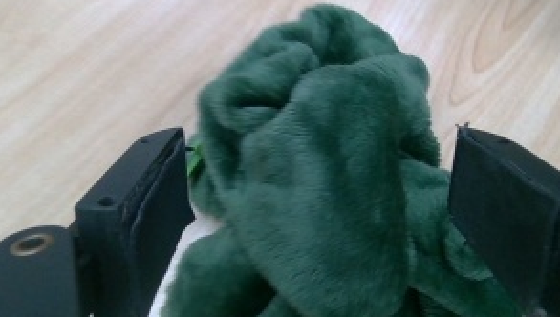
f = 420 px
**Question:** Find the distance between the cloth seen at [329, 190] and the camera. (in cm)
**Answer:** 11.6 cm

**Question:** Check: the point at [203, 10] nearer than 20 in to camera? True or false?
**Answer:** true

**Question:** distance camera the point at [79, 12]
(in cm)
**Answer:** 26.0 cm

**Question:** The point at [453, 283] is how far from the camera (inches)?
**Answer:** 5.4 in

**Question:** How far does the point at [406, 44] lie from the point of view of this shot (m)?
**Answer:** 0.250 m

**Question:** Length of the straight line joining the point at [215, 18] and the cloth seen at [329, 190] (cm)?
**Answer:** 18.0 cm

